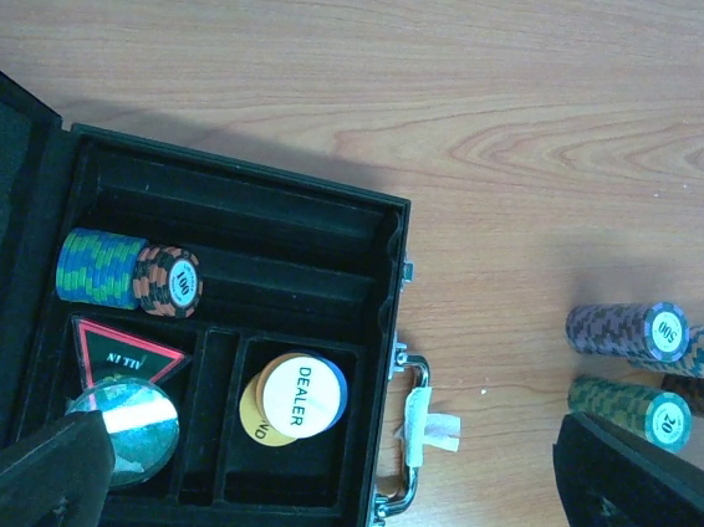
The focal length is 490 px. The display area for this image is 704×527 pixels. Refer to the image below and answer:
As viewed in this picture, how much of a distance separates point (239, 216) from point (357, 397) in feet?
0.437

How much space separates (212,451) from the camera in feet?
0.921

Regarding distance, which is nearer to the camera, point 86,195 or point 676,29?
point 86,195

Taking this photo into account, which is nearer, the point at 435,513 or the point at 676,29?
the point at 435,513

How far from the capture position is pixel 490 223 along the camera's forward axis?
372mm

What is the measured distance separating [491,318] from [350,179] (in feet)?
0.482

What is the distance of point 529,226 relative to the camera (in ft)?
1.256

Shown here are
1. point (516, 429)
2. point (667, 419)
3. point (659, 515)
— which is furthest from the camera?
point (516, 429)

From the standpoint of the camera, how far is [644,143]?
0.429m

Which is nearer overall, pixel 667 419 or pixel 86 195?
pixel 86 195

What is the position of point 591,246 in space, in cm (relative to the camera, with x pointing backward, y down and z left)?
(-40.1, -1.4, -19.4)

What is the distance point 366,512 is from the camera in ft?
0.942

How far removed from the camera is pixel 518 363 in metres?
0.369

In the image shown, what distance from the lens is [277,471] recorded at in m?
0.295

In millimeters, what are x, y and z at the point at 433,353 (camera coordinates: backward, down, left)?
(-347, 64, -57)

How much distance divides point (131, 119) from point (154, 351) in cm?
14.3

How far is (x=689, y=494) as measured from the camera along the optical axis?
6.3 cm

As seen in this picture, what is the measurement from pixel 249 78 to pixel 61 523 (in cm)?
29.5

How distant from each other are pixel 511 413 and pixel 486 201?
0.520ft

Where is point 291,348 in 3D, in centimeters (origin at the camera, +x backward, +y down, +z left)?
(-29.7, 5.2, 3.7)

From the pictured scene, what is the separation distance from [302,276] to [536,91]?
0.249 m

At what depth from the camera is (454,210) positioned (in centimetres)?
36.3

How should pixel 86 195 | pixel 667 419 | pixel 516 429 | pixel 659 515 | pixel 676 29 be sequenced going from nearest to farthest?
1. pixel 659 515
2. pixel 86 195
3. pixel 667 419
4. pixel 516 429
5. pixel 676 29
